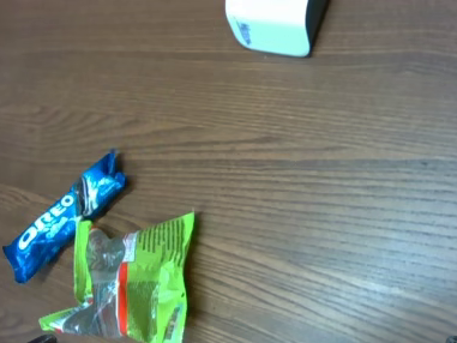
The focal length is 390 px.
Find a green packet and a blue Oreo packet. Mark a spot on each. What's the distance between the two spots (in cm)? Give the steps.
Green packet: at (127, 268), depth ≈ 37.7 cm
Blue Oreo packet: at (37, 245), depth ≈ 45.7 cm
Offset in the image plane ≈ 13.3 cm
Depth offset = 45.7 - 37.7 = 8.0 cm
Total distance = sqrt(offset in the image plane^2 + depth offset^2) = sqrt(13.3^2 + 8.0^2) = 15.5 cm
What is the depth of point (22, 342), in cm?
49.2
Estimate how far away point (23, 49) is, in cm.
60.5
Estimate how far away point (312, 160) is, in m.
0.390
